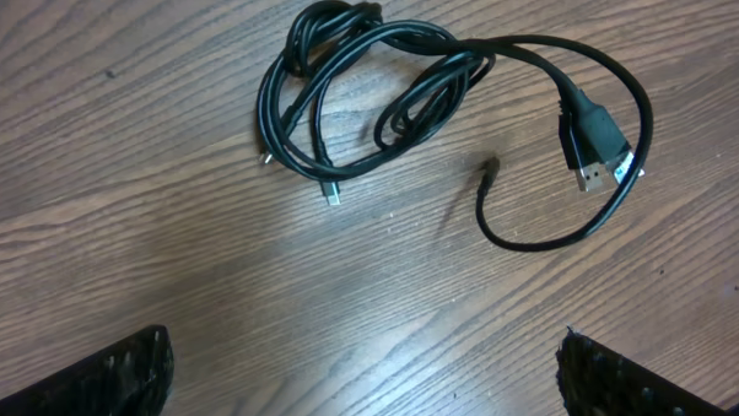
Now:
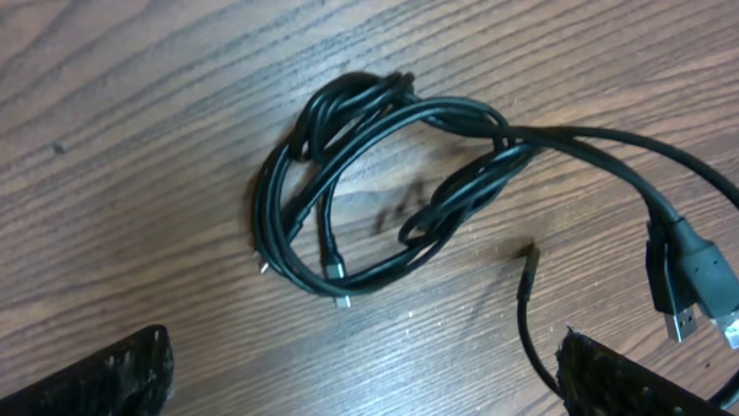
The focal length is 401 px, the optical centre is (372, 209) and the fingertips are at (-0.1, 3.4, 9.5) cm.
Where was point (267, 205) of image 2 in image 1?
[268, 101]
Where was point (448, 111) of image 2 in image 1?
[407, 30]
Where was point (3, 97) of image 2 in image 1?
[69, 34]
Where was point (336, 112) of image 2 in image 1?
[318, 31]
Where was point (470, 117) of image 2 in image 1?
[425, 36]
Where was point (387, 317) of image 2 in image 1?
[371, 216]
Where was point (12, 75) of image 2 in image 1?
[75, 17]
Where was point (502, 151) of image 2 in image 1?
[451, 57]
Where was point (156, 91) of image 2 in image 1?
[182, 29]
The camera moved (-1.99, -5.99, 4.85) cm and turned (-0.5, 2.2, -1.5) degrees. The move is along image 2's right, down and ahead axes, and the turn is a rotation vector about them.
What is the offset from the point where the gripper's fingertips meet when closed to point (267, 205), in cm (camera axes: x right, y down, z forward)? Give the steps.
In image 1: (268, 101)
Lens distortion: small
Corrected for the turn = (268, 101) rotated by (0.5, -2.2, 1.5) degrees = (254, 93)
Parallax in y = 93 − 205 = -112 px
Pixels from centre = 93 − 209 = -116 px
Depth = (focal length × move down − pixels from centre × move ahead) / parallax = (401 × (-5.99) − (-116) × 4.85) / (-112) = (-2401.99 − (-562.6)) / (-112) = -1839.39 / (-112) = 16.4 cm
Right of the camera = (x − centre x) × depth / focal length = (267 − 372) × 16.4 / 401 = -4.3 cm
Down from the camera = (y − centre y) × depth / focal length = (205 − 209) × 16.4 / 401 = -0.2 cm
From the fingertips = (right, down, depth) − fingertips = (-4.3, -0.2, 16.4) − (-0.1, 3.4, 9.5) = (-4.2, -3.6, 6.9) cm
Between the fingers? no
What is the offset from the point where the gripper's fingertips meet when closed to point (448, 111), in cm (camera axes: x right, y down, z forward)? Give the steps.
In image 1: (407, 30)
Lens distortion: small
Corrected for the turn = (407, 30) rotated by (0.5, -2.2, 1.5) degrees = (396, 27)
Parallax in y = 27 − 111 = -84 px
Pixels from centre = 27 − 209 = -182 px
Depth = (focal length × move down − pixels from centre × move ahead) / parallax = (401 × (-5.99) − (-182) × 4.85) / (-84) = (-2401.99 − (-882.7)) / (-84) = -1519.29 / (-84) = 18.1 cm
Right of the camera = (x − centre x) × depth / focal length = (448 − 372) × 18.1 / 401 = 3.4 cm
Down from the camera = (y − centre y) × depth / focal length = (111 − 209) × 18.1 / 401 = -4.4 cm
From the fingertips = (right, down, depth) − fingertips = (3.4, -4.4, 18.1) − (-0.1, 3.4, 9.5) = (3.5, -7.8, 8.6) cm
Between the fingers? no
